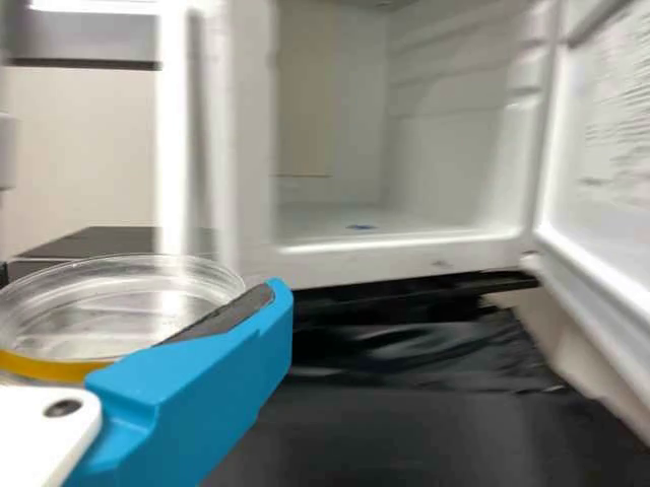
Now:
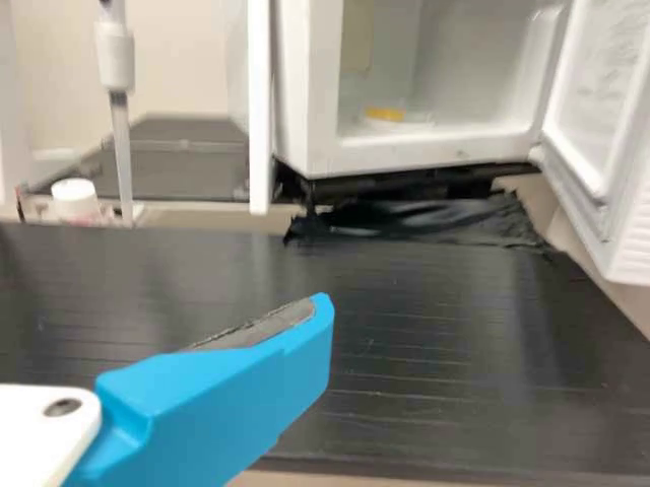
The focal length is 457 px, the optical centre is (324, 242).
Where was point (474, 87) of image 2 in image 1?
[448, 190]
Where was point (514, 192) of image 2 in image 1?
[509, 309]
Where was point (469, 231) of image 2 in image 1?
[461, 367]
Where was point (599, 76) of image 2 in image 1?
[611, 160]
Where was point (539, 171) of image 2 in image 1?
[537, 283]
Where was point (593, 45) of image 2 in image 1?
[592, 127]
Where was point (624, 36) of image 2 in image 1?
[642, 102]
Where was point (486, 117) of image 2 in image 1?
[466, 222]
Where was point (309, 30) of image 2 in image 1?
[233, 109]
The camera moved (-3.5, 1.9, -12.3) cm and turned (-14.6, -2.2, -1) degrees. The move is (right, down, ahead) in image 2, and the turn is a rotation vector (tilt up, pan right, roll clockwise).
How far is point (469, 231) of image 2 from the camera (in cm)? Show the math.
Match in image 1: (461, 367)
Lens distortion: small
With the camera's turn undone = (461, 367) rotated by (14.6, 2.2, 1) degrees = (474, 251)
Shift in y = 251 - 231 = 20 px
Pixels from centre = 251 - 242 = 9 px
Depth = (focal length · move down - pixels from centre · move ahead) / shift = (457 · 1.9 - 9 · (-12.3)) / 20 = (868.3 - (-110.7)) / 20 = 979 / 20 = 49.0 cm
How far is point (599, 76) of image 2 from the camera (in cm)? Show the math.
Match in image 1: (611, 160)
Lens distortion: small
With the camera's turn undone = (611, 160) rotated by (14.6, 2.2, 1) degrees = (664, 33)
Shift in x = 664 - 599 = 65 px
Pixels from centre = 664 - 324 = 340 px
Depth = (focal length · move right - pixels from centre · move ahead) / shift = (457 · (-3.5) - 340 · (-12.3)) / 65 = (-1599.5 - (-4182)) / 65 = 2582.5 / 65 = 39.7 cm
